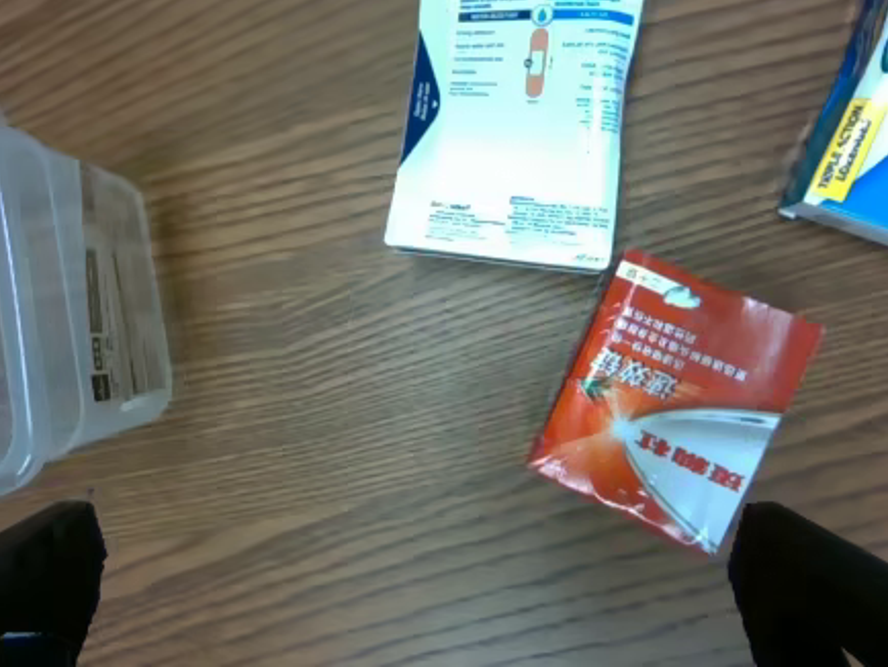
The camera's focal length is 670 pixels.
Q: Which image half, right or left, should the arm drop a lid in so it shares a side with the red packet near (692, 359)?
A: right
Q: Is the red packet near (692, 359) less or more of a hazard to an arm working on the right side of the view than to one on the left?
A: more
